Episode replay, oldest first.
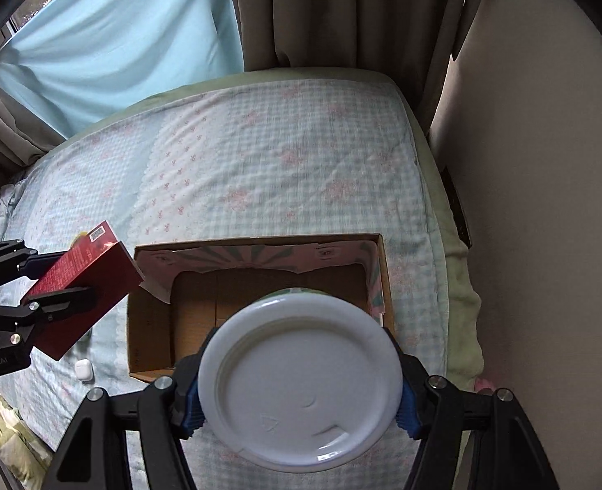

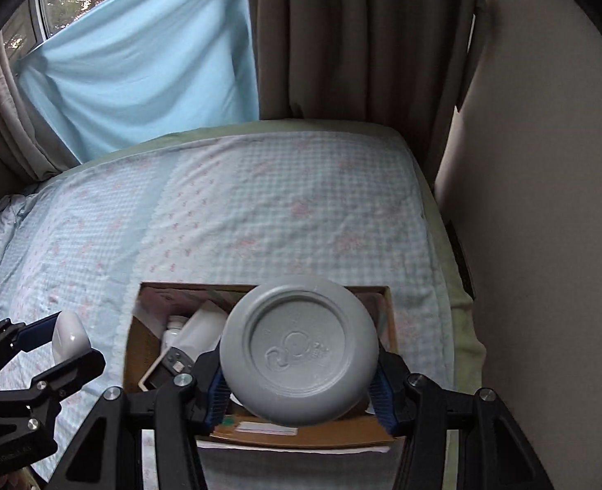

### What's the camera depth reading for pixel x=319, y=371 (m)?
It's 0.072 m away.

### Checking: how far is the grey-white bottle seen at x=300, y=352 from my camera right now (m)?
About 0.075 m.

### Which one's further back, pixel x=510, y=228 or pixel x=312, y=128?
The more distant is pixel x=312, y=128.

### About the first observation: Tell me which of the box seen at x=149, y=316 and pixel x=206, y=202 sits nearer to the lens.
The box seen at x=149, y=316, I think.

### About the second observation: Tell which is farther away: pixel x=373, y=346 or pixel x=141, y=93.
Pixel x=141, y=93 is farther.

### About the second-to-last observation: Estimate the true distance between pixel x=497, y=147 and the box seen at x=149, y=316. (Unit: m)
Straight line: 0.704 m.

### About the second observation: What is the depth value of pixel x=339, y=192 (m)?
The camera is 0.475 m from pixel x=339, y=192.

